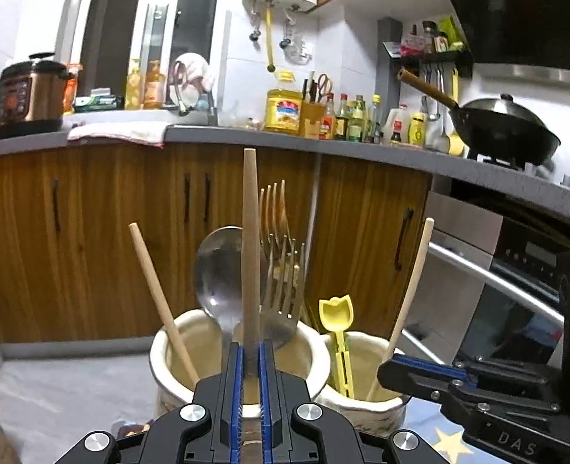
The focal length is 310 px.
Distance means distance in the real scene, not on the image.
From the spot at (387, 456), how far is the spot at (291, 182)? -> 0.992 m
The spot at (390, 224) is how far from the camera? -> 0.750 m
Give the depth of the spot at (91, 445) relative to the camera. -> 0.052 m
